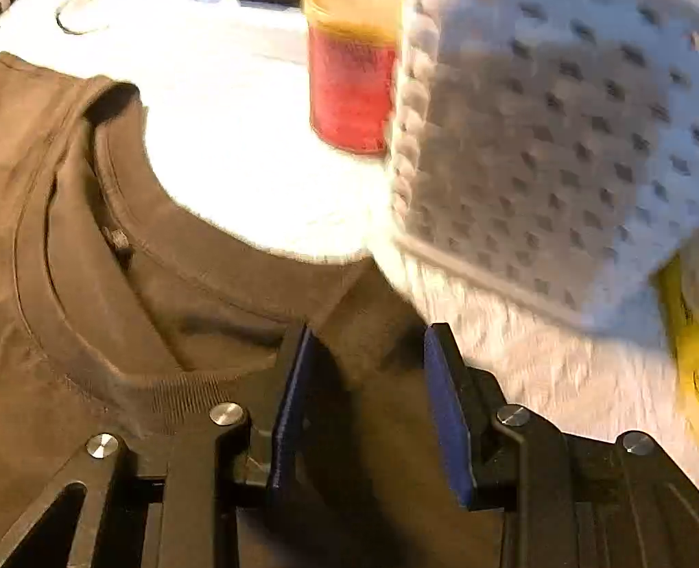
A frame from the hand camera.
<question>What's the depth of the brown T-shirt at pixel x=29, y=271 in this frame?</question>
<answer>14.0cm.</answer>
<question>How far do you reckon point x=562, y=81 is from point x=337, y=3?</question>
<answer>10.0cm.</answer>
<question>What depth would a depth sensor at the camera report for point x=562, y=81?</question>
<answer>6.7cm.</answer>
